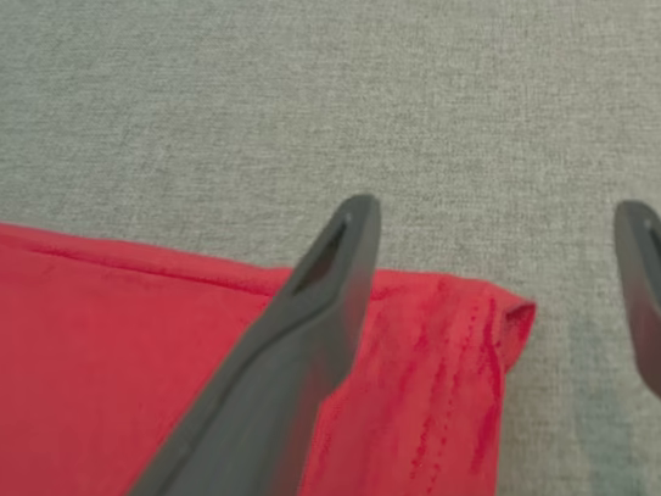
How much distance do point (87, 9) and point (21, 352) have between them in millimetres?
143

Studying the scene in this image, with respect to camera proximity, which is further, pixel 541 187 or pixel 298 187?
pixel 298 187

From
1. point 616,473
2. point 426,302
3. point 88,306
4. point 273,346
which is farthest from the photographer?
point 88,306

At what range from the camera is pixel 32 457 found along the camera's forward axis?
0.519 feet

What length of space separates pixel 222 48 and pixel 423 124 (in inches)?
3.26

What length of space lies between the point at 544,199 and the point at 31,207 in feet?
0.487

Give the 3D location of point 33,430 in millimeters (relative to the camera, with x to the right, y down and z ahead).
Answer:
(-65, 41, 161)

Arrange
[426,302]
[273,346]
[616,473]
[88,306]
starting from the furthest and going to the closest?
[88,306] > [426,302] > [616,473] > [273,346]

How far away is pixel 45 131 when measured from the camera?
0.217m

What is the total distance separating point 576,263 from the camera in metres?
0.144

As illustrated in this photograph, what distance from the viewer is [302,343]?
81 mm

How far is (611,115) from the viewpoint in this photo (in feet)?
0.532

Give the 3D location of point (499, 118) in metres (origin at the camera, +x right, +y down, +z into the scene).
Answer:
(0.050, -0.039, 0.172)

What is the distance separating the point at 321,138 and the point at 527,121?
0.062m

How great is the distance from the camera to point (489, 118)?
17.3cm

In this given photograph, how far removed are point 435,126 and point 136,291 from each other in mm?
91

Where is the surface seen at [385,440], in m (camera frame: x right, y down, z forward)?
(0.012, 0.040, 0.131)

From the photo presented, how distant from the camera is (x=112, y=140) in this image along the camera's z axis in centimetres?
20.7

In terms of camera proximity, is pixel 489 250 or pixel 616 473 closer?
pixel 616 473

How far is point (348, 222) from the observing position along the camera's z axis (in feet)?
0.327

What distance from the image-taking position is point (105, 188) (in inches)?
7.75

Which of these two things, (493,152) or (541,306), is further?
(493,152)

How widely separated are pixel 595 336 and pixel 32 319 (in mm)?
141
